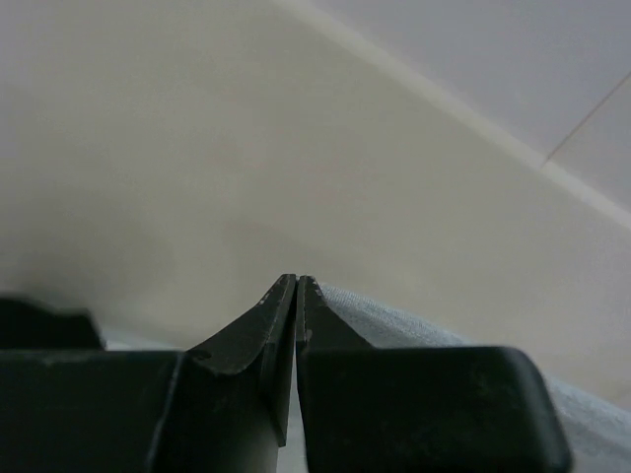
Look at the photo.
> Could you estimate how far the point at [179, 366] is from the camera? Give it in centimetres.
Around 3.3 cm
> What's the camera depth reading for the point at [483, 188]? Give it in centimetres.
Around 49.3 cm
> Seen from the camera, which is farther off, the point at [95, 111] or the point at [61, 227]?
The point at [61, 227]
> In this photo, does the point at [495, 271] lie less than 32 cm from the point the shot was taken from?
No
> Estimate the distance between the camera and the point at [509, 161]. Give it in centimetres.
Around 47.5 cm
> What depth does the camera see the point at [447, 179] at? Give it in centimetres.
Around 48.5 cm
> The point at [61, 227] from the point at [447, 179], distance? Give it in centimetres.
Around 51.4 cm
